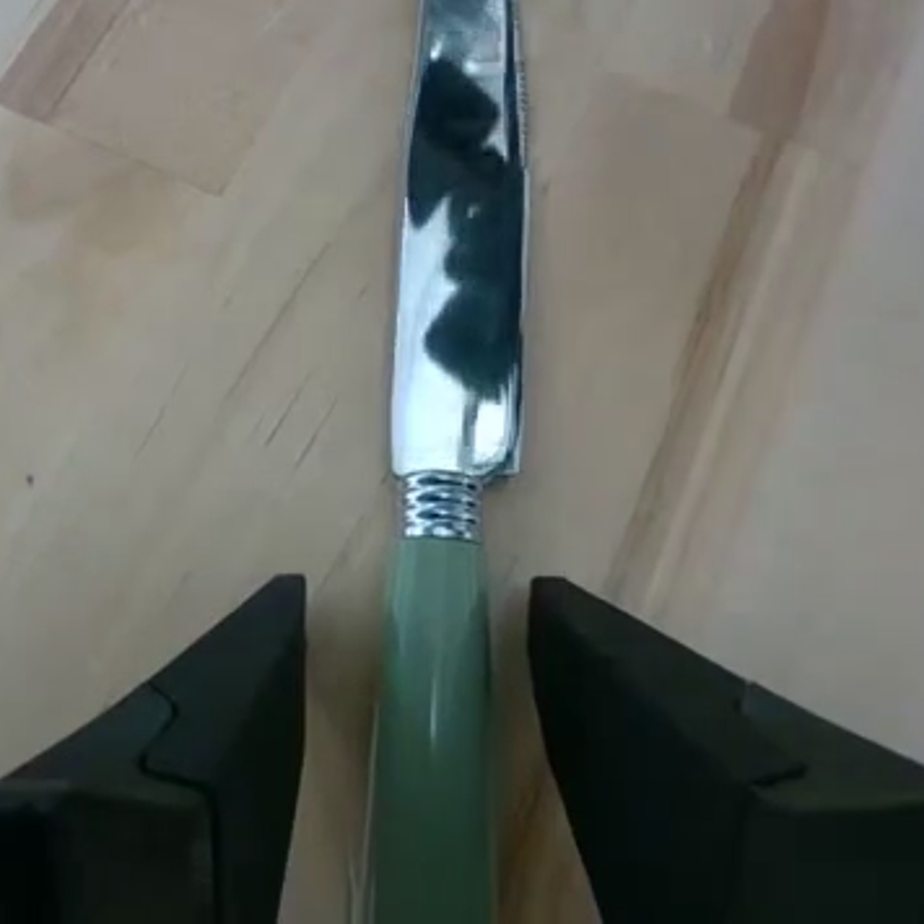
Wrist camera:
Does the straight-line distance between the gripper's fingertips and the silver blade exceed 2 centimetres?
Yes
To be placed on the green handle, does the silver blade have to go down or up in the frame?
Down
